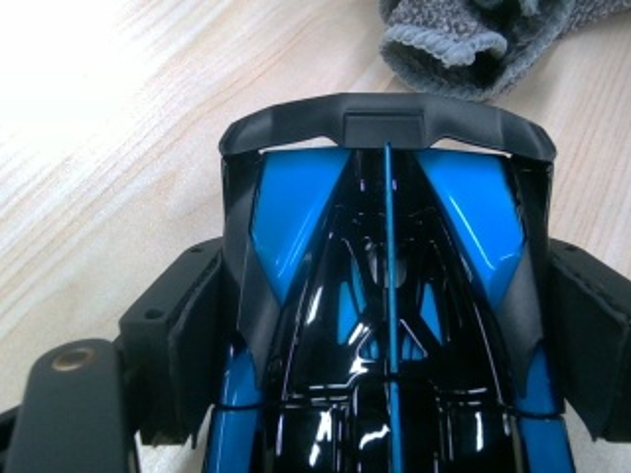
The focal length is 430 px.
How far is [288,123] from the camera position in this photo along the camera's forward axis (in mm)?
83

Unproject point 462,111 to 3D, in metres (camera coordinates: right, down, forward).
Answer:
(0.028, -0.024, 0.080)

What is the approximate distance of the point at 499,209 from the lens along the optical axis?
0.249 ft

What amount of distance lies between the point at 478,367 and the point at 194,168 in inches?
3.76

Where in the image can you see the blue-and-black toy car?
(383, 245)

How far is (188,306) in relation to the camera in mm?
70

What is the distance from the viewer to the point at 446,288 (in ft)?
0.244

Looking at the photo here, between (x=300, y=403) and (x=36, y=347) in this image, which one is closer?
(x=300, y=403)

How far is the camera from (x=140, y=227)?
12.0 centimetres

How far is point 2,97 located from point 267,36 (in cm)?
8.9

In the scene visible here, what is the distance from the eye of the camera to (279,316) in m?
0.074

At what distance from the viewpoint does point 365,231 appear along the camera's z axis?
0.079m

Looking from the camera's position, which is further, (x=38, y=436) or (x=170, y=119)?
(x=170, y=119)

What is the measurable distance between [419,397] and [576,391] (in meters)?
0.027

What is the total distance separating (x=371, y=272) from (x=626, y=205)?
8.9 centimetres

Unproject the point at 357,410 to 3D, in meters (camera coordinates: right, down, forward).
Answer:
(0.007, 0.028, 0.068)

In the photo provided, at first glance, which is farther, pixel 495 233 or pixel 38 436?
pixel 495 233

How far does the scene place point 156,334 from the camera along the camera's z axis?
2.49 inches
